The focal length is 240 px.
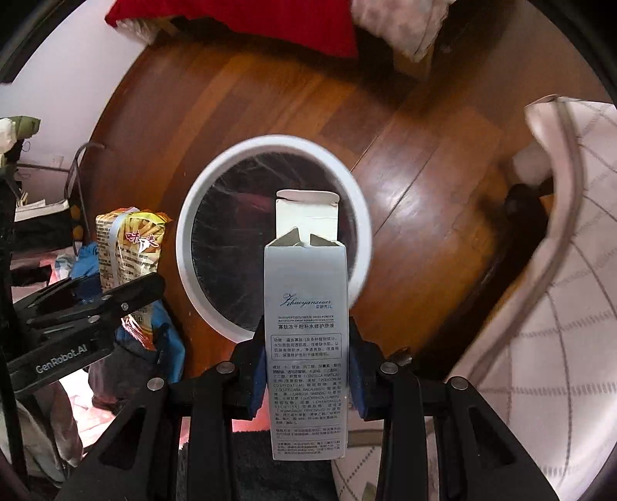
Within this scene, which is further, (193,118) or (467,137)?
(193,118)

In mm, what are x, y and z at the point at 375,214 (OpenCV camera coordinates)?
(138, -95, 457)

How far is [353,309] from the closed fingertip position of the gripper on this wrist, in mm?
370

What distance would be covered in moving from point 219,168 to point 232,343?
0.463 meters

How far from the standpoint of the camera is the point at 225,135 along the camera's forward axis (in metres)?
0.560

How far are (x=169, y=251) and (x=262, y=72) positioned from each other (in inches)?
23.63

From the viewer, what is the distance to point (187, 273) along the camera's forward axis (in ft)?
0.917

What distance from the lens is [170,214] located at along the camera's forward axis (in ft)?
2.066

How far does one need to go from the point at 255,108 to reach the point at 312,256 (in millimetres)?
606

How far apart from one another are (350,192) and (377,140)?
1.053 feet

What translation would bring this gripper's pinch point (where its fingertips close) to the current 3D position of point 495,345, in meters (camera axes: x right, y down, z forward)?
(0.189, 0.048, 0.043)

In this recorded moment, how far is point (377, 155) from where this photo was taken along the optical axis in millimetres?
447

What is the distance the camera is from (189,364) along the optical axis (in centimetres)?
63.9

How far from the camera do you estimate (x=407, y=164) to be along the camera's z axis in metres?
0.429

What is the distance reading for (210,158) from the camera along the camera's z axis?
0.576 m

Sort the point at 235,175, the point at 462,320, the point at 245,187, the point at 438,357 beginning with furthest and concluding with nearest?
the point at 438,357 → the point at 462,320 → the point at 245,187 → the point at 235,175

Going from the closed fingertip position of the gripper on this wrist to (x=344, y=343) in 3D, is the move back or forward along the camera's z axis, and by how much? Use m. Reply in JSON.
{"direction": "back", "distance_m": 0.034}

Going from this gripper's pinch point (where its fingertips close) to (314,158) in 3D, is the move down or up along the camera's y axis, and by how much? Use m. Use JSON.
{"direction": "up", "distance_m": 0.143}

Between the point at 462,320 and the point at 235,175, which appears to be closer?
the point at 235,175

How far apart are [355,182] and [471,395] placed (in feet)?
0.642

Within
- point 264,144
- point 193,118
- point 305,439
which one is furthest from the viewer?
point 193,118

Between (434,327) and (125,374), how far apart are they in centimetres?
71.8

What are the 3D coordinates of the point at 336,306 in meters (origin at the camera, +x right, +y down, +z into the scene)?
(0.012, 0.019, 0.098)

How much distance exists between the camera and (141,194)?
2.237 ft

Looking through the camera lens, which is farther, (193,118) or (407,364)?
(193,118)

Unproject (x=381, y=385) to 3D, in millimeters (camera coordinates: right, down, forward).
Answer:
(26, 43, 72)

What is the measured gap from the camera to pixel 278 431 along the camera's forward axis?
0.087m
